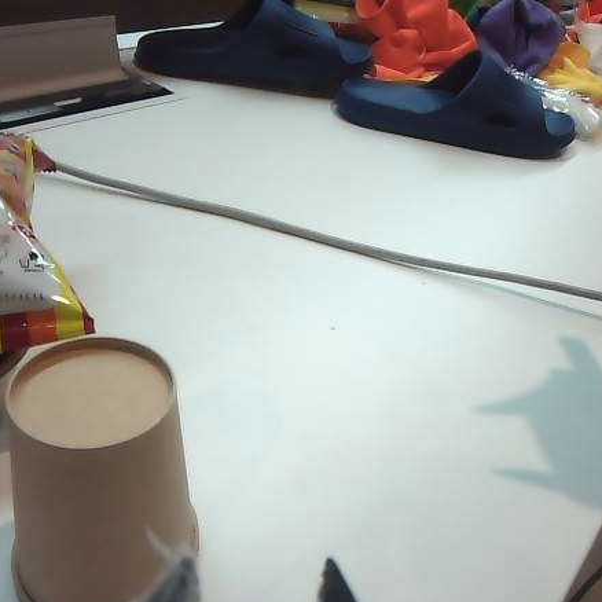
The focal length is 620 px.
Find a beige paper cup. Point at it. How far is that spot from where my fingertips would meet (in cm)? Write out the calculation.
Where the fingertips would meet: at (257, 581), depth ≈ 9.5 cm
Beige paper cup: at (96, 454), depth ≈ 19.1 cm
Forward = object depth − fingertip depth = 19.1 − 9.5 = 9.6 cm
Right of the fingertips ≈ -5.8 cm
Down from the fingertips ≈ -0.1 cm
Total distance = √(forward² + right² + down²) = √(9.6² + (-5.8)² + (-0.1)²) = 11.2 cm
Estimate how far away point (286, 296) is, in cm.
43.3
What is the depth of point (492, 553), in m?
0.297
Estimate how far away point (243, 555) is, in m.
0.277
